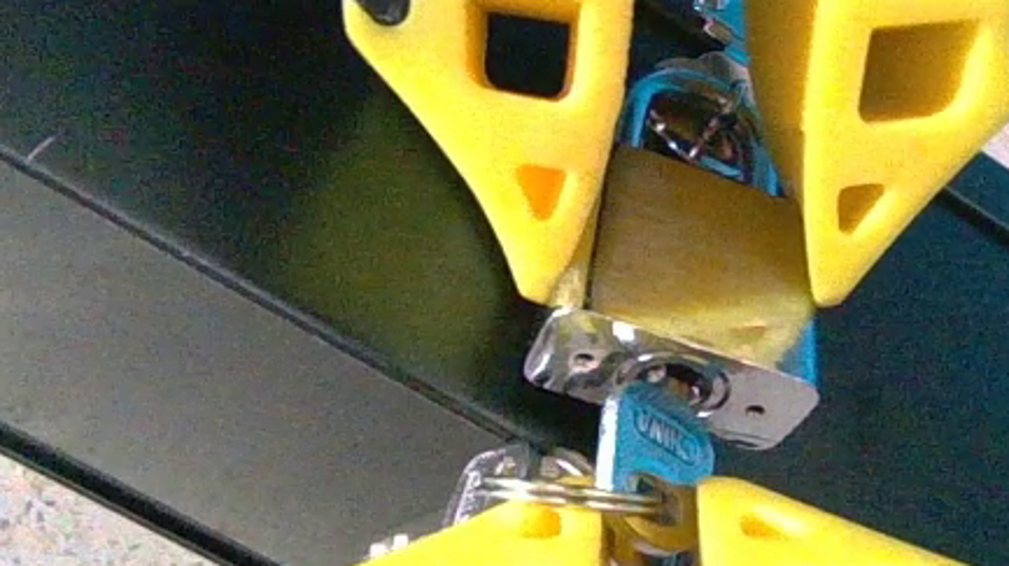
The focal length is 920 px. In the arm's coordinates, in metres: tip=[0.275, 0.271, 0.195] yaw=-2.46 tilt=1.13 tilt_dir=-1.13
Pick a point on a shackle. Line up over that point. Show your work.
Shackle: pixel (693, 112)
Spot straight below the gripper: (650, 525)
Error right in the picture ≈ 0.003 m
Error up in the picture ≈ 0.050 m
Picture right, in the arm's axes = (cos(yaw), sin(yaw)) = (cos(-2.46), sin(-2.46)) = (-0.777, -0.630)
Picture up, in the arm's axes = (-sin(yaw), cos(yaw)) = (0.630, -0.777)
Move = error right × picture right + error up × picture up = 0.003 × (-0.777, -0.630) + 0.050 × (0.630, -0.777) = (0.029, -0.041) m
New position = tip + move = (0.275, 0.271) + (0.029, -0.041) = (0.304, 0.230) m
Length of the move = √(0.029² + (-0.041)²) = 0.050 m
Lined up before moving (within 0.02 m)? 0.050 ≥ 0.02, so no
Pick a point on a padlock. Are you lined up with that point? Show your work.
Padlock: pixel (686, 229)
Spot straight below the gripper: (650, 525)
Error right in the picture ≈ -0.002 m
Error up in the picture ≈ 0.028 m
Picture right, in the arm's axes = (cos(yaw), sin(yaw)) = (cos(-2.46), sin(-2.46)) = (-0.777, -0.630)
Picture up, in the arm's axes = (-sin(yaw), cos(yaw)) = (0.630, -0.777)
Move = error right × picture right + error up × picture up = -0.002 × (-0.777, -0.630) + 0.028 × (0.630, -0.777) = (0.019, -0.020) m
New position = tip + move = (0.275, 0.271) + (0.019, -0.020) = (0.294, 0.251) m
Length of the move = √(0.019² + (-0.020)²) = 0.028 m
Lined up (within 0.02 m)? 0.028 ≥ 0.02, so no
